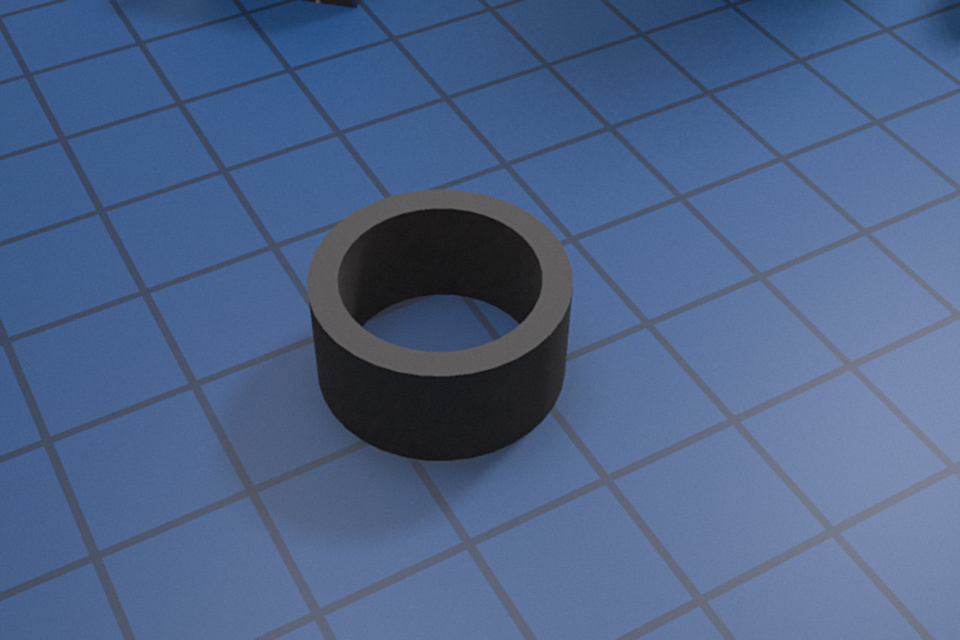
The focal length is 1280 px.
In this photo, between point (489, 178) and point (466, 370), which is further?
point (489, 178)

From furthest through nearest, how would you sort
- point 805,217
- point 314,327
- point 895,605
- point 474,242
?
point 805,217, point 474,242, point 314,327, point 895,605

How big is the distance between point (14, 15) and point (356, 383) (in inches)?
13.68

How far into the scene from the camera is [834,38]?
670 millimetres

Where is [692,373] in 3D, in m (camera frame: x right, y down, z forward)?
(0.084, 0.021, 0.508)

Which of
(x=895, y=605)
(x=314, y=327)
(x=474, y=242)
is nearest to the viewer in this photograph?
(x=895, y=605)

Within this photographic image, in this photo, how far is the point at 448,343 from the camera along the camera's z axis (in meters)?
0.517

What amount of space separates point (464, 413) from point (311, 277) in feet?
0.252

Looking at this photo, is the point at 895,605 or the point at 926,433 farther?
the point at 926,433

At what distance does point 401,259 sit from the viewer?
51.6 cm

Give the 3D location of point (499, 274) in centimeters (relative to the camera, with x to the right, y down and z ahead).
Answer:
(0.8, -1.8, 51.7)

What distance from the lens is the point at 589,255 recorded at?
21.81 inches

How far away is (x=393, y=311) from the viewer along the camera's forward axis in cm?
52.9

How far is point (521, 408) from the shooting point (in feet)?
1.544

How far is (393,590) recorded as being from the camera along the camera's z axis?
43.8 cm

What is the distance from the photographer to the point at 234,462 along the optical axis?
0.475 metres

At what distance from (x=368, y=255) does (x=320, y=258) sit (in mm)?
26

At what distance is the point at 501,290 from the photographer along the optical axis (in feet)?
1.714

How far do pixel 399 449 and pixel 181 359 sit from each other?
101 mm

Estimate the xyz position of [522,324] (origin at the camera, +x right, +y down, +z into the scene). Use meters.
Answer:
(0.015, 0.002, 0.459)

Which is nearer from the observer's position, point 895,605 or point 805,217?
point 895,605

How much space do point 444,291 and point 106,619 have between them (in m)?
0.189

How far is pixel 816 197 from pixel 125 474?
324 millimetres
